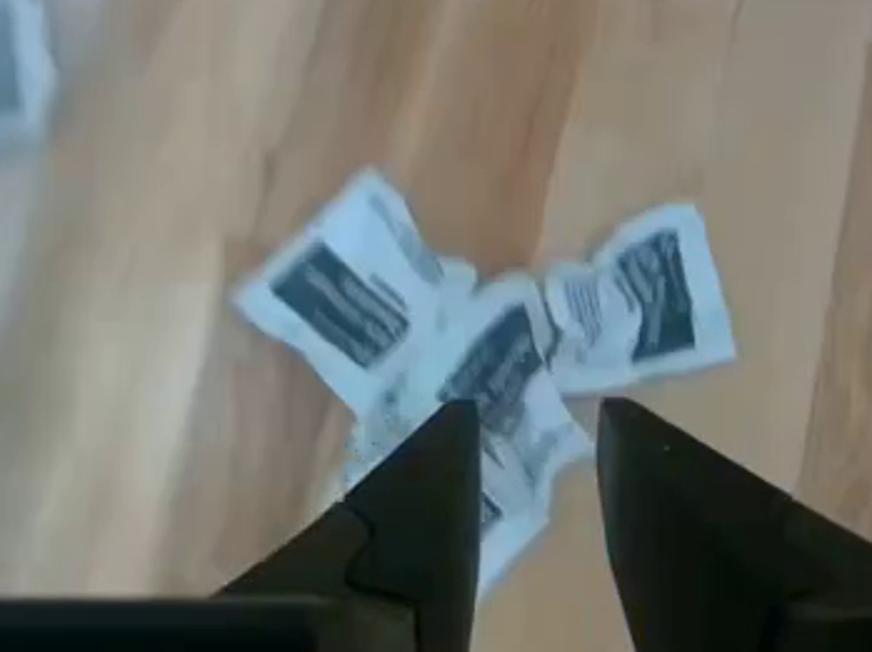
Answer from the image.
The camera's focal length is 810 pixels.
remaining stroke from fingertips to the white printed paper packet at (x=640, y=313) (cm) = 11.3
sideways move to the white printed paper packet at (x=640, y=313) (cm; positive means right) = +3.7
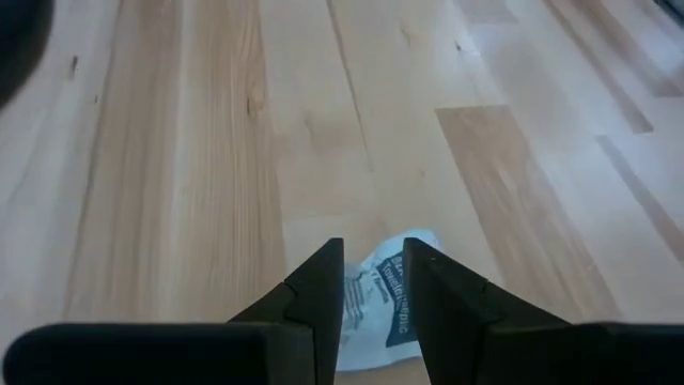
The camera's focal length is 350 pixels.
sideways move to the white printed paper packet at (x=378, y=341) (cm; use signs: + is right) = +0.2
